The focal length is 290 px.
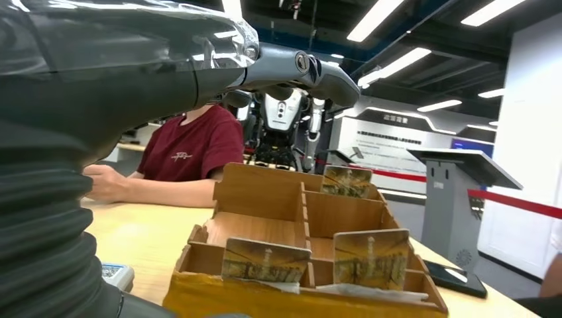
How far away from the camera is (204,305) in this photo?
0.19 m

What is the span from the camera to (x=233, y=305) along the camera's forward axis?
192 mm

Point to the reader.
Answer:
(114,275)

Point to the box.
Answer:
(298, 219)

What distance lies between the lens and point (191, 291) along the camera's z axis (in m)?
0.19
